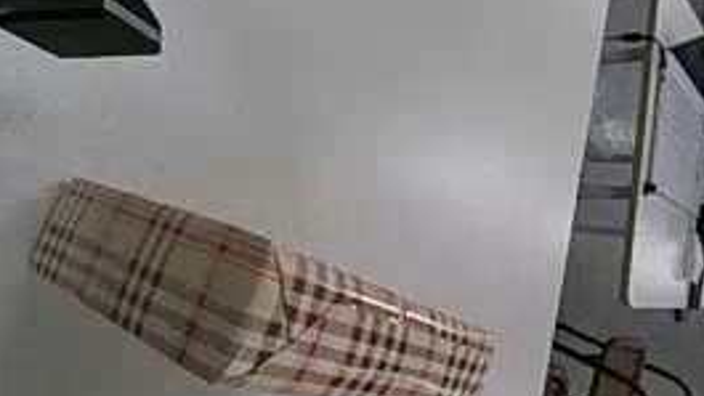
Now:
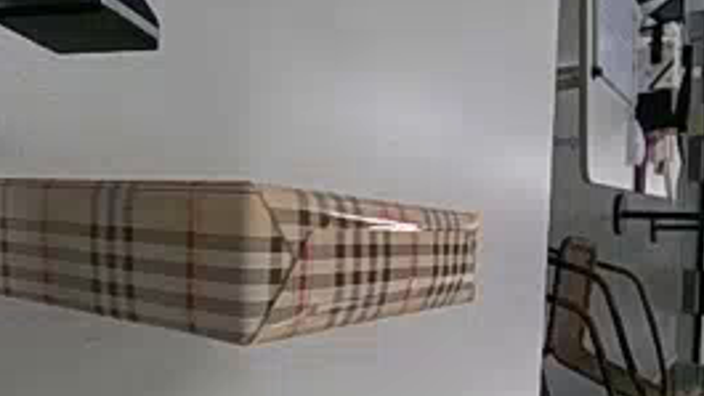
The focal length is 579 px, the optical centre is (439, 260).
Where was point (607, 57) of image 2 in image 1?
[665, 168]
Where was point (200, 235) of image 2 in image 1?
moved
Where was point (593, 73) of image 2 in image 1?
[646, 189]
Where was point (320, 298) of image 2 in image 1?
moved
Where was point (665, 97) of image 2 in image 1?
out of view
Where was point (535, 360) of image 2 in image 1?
out of view
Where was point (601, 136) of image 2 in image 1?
[651, 248]
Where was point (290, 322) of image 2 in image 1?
moved
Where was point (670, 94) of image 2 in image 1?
out of view
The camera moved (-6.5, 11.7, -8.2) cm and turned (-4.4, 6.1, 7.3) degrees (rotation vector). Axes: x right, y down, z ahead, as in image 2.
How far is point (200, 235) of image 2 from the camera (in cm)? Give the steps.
In image 1: it moved, so can't triangulate
Estimated depth ≈ 10.9 cm
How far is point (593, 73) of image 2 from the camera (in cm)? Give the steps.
In image 1: (646, 189)
Lens distortion: small
With the camera's turn undone = (646, 189) rotated by (4.4, -6.1, -7.3) degrees = (568, 125)
Shift in y = 125 - 73 = 52 px
Pixels from centre = 125 - 260 = -135 px
Depth = (focal length * move down - pixels from centre * move ahead) / shift = (579 * 11.7 - (-135) * (-8.2)) / 52 = (6774.3 - 1107) / 52 = 5667.3 / 52 = 109.0 cm
